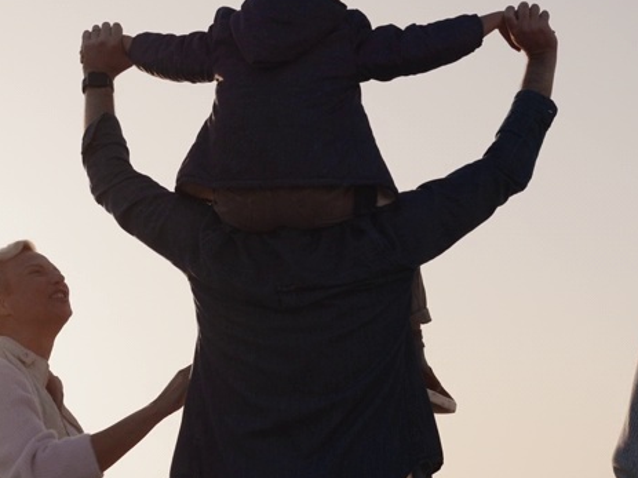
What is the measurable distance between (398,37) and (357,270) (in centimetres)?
45

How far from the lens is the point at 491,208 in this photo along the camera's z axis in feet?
9.44

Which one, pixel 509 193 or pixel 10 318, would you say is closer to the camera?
pixel 509 193

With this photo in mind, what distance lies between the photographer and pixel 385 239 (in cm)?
282

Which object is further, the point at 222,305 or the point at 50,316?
the point at 50,316

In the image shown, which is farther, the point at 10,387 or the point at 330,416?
the point at 10,387

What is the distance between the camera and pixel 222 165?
2895 mm

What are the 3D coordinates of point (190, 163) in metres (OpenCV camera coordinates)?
(-0.25, -0.15, 3.01)

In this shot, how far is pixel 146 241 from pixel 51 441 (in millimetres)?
732

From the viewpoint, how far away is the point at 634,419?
343 centimetres

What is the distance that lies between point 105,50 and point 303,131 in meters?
0.60

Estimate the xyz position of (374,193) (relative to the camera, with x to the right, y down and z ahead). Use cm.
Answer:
(11, -9, 290)

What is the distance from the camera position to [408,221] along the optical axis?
2.83 meters

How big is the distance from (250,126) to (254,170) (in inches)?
3.3

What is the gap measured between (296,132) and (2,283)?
141 cm

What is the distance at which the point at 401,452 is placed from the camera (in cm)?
285

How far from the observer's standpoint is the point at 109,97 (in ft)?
10.6

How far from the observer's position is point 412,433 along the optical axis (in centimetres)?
289

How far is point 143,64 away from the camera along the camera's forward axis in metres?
3.16

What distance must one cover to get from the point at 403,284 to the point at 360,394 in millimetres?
225

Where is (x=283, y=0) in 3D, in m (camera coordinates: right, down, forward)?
(-0.07, -0.45, 2.88)
